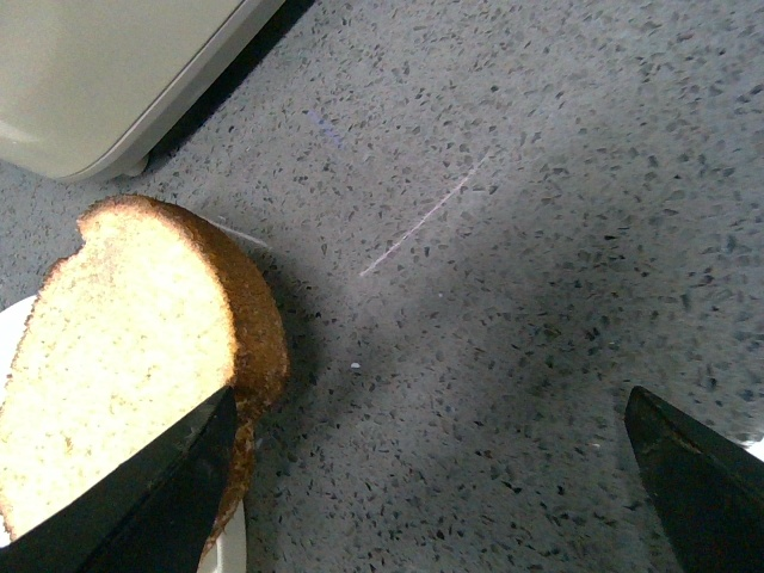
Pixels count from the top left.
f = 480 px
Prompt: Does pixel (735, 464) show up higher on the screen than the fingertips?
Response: No.

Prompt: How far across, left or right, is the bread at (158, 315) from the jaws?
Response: 6.9 cm left.

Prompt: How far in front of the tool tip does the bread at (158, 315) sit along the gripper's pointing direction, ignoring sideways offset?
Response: Approximately 3.2 cm.

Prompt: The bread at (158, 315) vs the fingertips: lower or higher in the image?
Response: Higher.

